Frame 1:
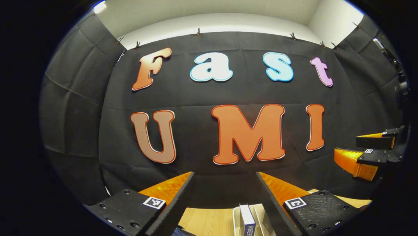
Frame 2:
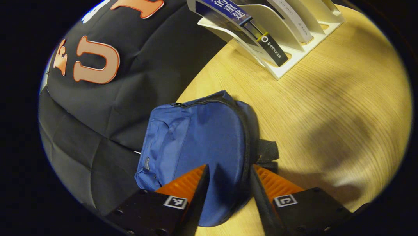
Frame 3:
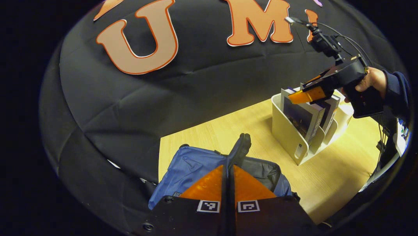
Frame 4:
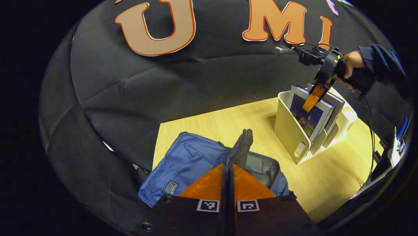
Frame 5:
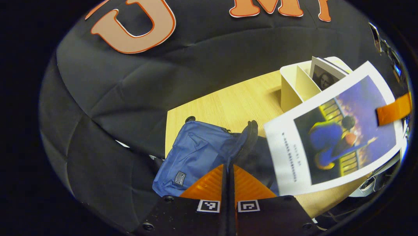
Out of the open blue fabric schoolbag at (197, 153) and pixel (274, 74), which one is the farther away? Pixel (274, 74)
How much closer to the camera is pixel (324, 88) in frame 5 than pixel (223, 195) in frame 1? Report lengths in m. 0.290 m
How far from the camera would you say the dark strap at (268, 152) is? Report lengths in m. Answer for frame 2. Around 0.151 m
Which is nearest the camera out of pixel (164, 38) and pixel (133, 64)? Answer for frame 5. Pixel (164, 38)
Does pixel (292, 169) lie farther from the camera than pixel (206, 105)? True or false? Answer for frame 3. False
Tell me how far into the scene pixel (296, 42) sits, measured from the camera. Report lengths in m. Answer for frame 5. Around 0.375 m
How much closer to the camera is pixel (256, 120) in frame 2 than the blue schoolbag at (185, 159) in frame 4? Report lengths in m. 0.158 m
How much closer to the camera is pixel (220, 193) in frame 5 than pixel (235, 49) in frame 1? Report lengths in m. 0.536 m
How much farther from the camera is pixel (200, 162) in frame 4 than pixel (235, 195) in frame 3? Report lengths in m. 0.263 m
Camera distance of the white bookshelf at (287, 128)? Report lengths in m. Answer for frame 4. Around 0.377 m
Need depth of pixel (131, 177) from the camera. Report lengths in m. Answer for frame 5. Around 0.509 m
